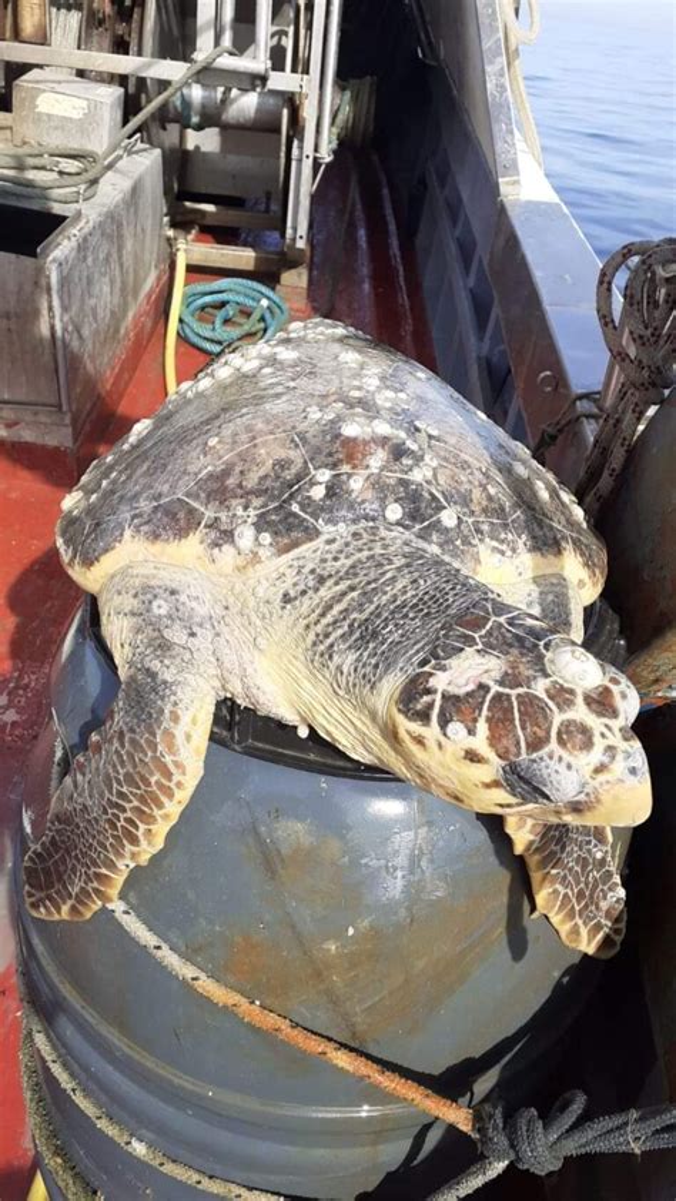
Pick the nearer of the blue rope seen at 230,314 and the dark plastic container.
The dark plastic container.
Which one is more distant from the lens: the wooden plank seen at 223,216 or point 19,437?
The wooden plank seen at 223,216.
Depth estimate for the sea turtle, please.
About 106.9cm.
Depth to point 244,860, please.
About 97.8cm.
